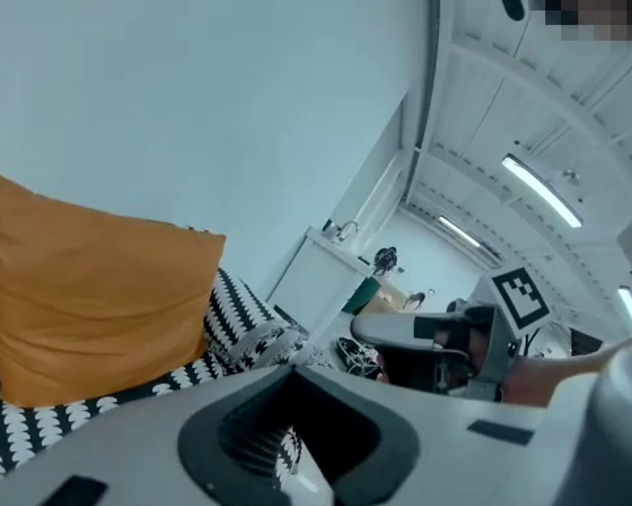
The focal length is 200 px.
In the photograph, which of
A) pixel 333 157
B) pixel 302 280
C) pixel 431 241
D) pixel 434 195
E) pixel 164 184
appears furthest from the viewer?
pixel 431 241

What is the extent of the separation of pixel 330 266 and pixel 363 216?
1963 mm

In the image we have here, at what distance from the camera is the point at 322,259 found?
1.34 meters

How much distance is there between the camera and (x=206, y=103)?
1.338 feet

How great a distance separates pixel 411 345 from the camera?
147mm

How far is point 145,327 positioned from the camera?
308mm

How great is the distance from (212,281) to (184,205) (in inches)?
9.99

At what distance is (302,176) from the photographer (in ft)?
3.18

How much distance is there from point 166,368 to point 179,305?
16.6 cm

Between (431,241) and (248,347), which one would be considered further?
(431,241)

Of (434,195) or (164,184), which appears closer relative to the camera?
(164,184)

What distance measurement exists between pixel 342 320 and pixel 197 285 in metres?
2.17

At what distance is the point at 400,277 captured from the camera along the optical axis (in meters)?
5.24

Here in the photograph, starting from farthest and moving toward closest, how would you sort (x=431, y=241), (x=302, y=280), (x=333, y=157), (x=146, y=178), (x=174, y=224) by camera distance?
1. (x=431, y=241)
2. (x=302, y=280)
3. (x=333, y=157)
4. (x=174, y=224)
5. (x=146, y=178)

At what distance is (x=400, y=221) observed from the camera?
530.6 centimetres

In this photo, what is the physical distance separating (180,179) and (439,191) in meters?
4.82

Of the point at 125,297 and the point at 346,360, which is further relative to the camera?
the point at 346,360

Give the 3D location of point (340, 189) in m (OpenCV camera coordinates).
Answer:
(0.188, -0.469, 1.449)

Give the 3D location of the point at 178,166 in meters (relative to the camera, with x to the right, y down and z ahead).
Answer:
(-0.364, -0.244, 0.440)

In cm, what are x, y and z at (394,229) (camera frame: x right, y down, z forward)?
(217.1, -66.6, 533.8)

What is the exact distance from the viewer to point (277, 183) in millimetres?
844

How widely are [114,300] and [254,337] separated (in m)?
0.35

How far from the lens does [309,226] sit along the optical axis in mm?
1352
